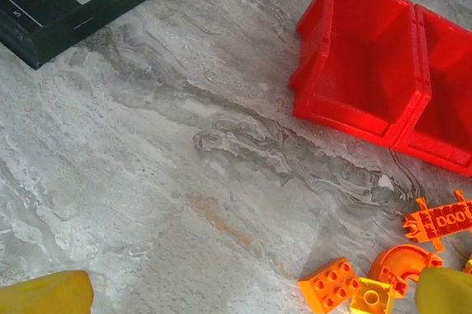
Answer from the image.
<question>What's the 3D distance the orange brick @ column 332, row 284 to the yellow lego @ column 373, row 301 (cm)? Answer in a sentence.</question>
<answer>The direct distance between the orange brick @ column 332, row 284 and the yellow lego @ column 373, row 301 works out to 5 cm.</answer>
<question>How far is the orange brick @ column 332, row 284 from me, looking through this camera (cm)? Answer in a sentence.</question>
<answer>From where the picture was taken, the orange brick @ column 332, row 284 is about 29 cm away.</answer>
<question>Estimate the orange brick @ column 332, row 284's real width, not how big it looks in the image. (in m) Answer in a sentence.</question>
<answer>The real width of the orange brick @ column 332, row 284 is roughly 0.03 m.</answer>
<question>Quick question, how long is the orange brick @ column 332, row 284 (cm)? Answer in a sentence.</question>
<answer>Measured along its longest side, the orange brick @ column 332, row 284 is about 5 cm.</answer>
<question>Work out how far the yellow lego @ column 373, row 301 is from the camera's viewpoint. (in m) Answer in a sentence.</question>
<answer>The camera sees the yellow lego @ column 373, row 301 at a depth of 0.30 m.</answer>
